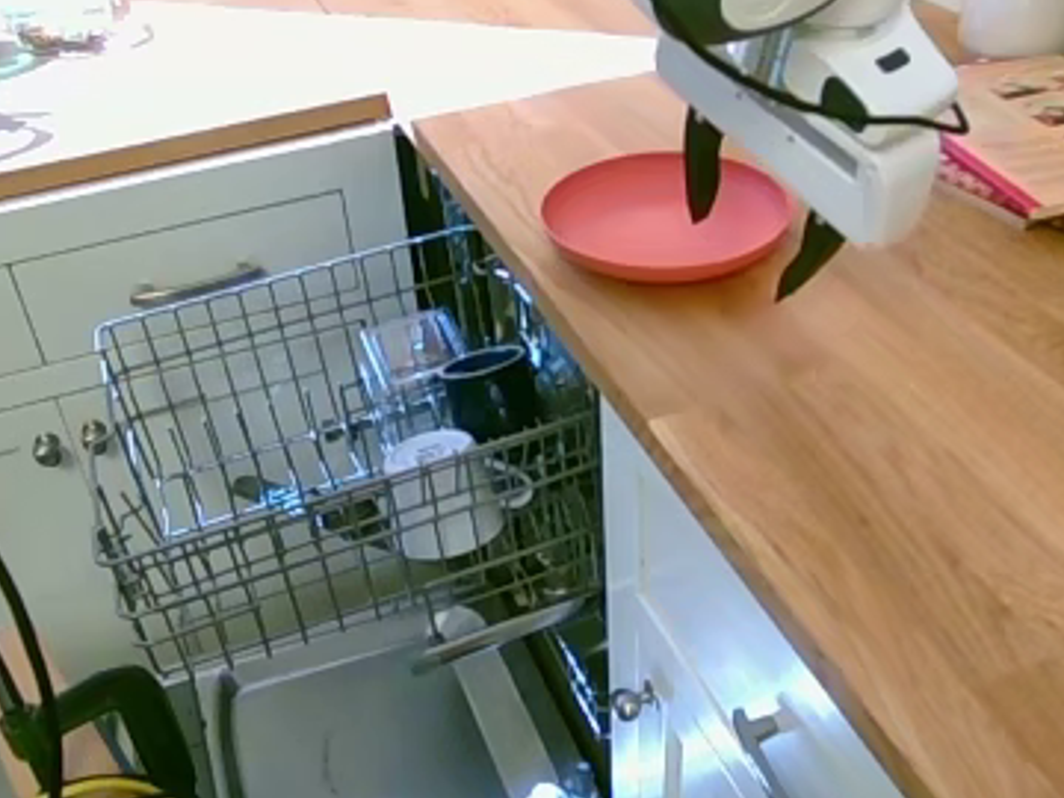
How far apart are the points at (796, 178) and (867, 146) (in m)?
0.074
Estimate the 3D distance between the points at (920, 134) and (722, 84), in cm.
13.0
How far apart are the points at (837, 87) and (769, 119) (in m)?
0.081
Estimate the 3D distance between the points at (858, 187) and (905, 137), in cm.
4.0
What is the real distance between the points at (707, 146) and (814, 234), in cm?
9.7
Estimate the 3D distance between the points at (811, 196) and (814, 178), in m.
0.013
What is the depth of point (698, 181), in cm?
76.3
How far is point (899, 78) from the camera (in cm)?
58.6
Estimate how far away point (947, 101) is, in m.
0.595
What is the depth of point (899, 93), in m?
0.582
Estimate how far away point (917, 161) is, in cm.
60.6
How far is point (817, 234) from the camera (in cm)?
68.7
